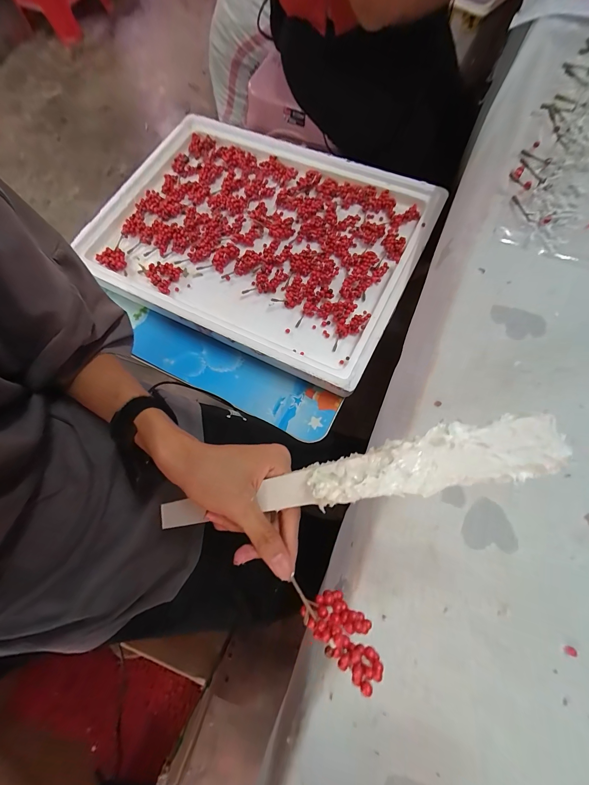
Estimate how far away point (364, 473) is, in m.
0.212
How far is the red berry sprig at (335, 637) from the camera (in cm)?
20.9
